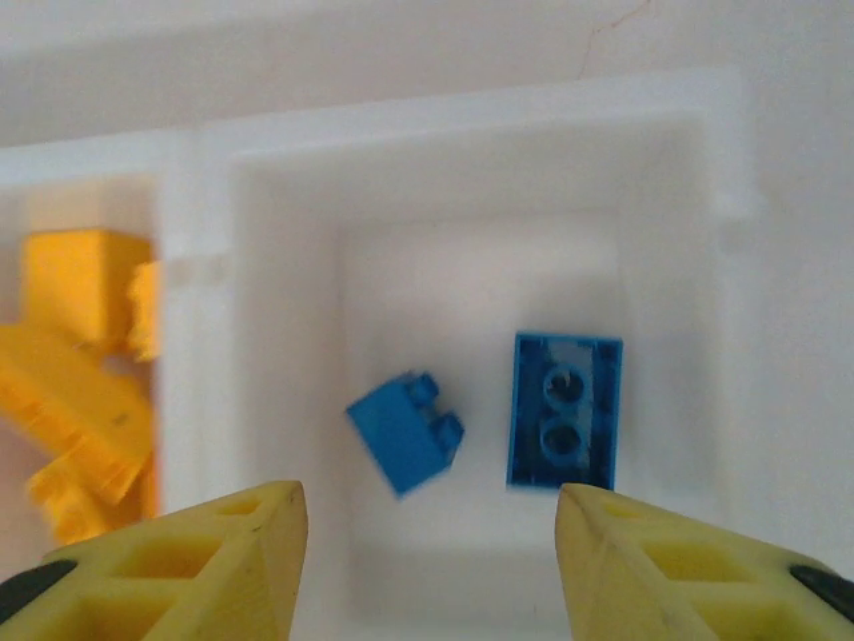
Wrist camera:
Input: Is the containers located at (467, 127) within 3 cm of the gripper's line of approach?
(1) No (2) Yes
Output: (1)
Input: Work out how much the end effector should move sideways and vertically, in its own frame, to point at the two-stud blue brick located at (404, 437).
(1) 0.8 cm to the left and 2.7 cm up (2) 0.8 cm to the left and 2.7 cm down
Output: (2)
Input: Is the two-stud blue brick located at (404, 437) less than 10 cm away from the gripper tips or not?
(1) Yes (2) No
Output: (1)
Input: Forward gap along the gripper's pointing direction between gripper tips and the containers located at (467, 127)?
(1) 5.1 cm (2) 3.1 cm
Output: (1)
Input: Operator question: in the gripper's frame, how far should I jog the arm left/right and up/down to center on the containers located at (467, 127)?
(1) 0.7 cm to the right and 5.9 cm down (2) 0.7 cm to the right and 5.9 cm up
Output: (2)
